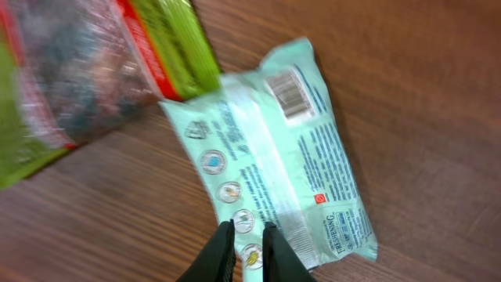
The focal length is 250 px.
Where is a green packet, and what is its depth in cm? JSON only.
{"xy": [256, 129], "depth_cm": 12.1}
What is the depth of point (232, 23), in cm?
14.4
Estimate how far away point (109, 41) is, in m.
0.128
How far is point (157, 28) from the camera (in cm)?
13.1
